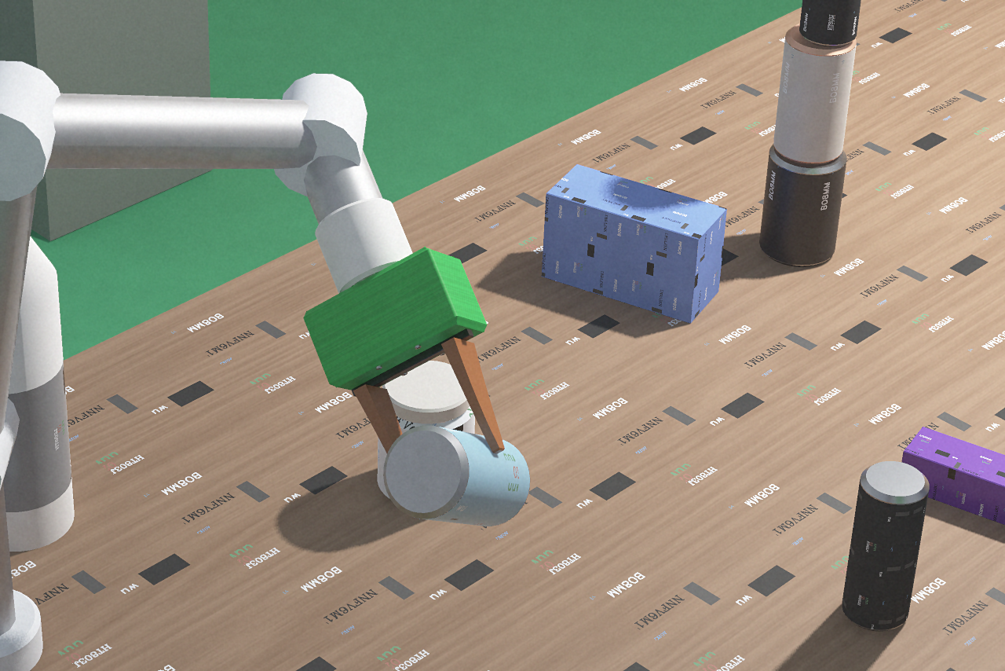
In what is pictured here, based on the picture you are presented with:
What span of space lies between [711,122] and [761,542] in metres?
0.71

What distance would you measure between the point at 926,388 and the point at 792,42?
34.4cm

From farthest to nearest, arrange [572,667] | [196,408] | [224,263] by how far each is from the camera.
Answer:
[224,263] > [196,408] > [572,667]

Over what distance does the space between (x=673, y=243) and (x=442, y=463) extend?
2.000ft

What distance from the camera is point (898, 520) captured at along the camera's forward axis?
1922mm

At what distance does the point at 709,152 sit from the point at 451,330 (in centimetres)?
85.7

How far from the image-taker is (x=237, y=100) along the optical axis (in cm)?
182.3

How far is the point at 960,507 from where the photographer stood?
83.59 inches

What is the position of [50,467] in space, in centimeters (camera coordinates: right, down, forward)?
(-36.0, 10.5, 200.3)

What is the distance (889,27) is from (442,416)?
1051 millimetres

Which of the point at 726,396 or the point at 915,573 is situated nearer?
the point at 915,573

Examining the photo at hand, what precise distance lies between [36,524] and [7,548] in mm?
157

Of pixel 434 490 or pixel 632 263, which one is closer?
pixel 434 490

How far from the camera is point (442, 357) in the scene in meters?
2.29

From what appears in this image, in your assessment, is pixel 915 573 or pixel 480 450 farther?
pixel 915 573

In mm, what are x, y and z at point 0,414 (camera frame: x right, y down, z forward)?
(-357, 56, 1789)

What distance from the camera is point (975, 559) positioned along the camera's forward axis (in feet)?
6.79

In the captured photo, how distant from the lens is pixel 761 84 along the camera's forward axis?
274.8 centimetres

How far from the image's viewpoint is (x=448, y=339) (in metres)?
1.83

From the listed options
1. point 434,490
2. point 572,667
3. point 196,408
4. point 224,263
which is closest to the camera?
point 434,490

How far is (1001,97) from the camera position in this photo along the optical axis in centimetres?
274.3

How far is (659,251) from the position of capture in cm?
232.3

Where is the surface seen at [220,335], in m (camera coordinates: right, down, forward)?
(-0.258, 0.000, 2.302)
